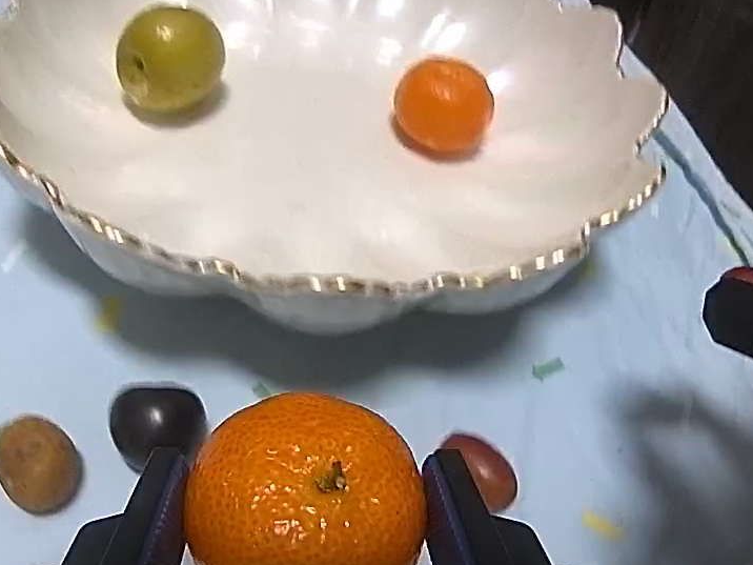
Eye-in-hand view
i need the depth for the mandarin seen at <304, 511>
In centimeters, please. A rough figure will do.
10 cm

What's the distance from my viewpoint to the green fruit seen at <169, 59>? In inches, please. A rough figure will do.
10 in

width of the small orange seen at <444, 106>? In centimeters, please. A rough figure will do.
4 cm

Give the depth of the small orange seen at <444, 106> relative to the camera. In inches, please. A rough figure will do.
10 in

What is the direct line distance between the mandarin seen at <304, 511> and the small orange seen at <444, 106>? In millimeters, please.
206 mm

